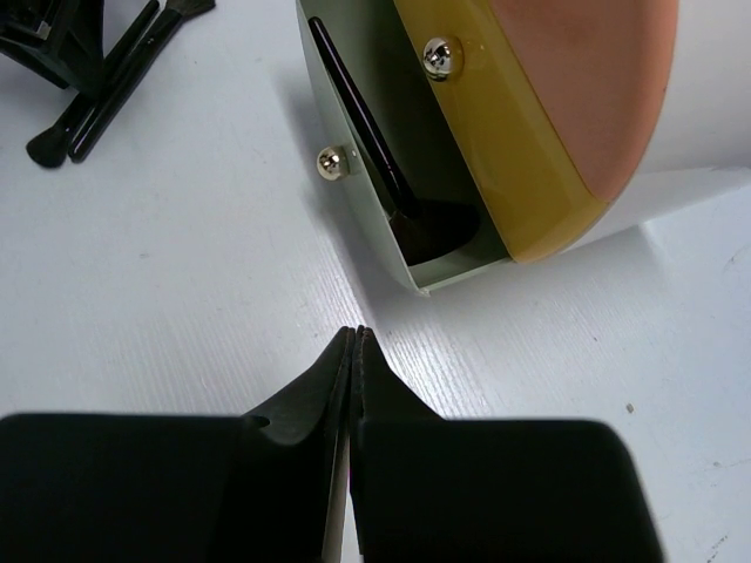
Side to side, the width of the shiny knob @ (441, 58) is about 20 millimeters.
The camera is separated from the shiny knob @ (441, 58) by 235 millimeters.
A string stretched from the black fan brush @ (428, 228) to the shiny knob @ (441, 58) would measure 109 millimeters.
